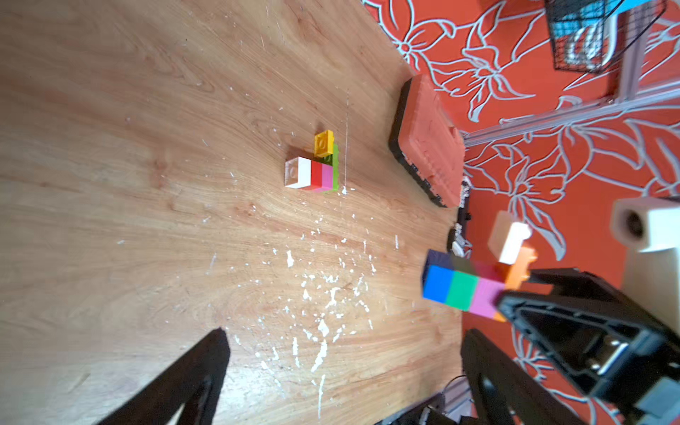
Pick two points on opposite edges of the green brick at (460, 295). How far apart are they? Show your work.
Actual span ≈ 3.2 cm
Edges: (456, 308), (467, 274)
Apparent span = √((467 − 456)² + (308 − 274)²) = 36 px
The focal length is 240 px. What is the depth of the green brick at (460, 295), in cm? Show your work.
Distance from the camera = focal length × actual span / apparent span = 240 × 3.2 / 36 = 21.3 cm
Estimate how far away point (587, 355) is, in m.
0.18
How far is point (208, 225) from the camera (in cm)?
24.6
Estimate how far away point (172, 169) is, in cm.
22.9
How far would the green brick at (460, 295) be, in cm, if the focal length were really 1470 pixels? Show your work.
Distance from the camera = focal length × actual span / apparent span = 1470 × 3.2 / 36 = 130.7 cm
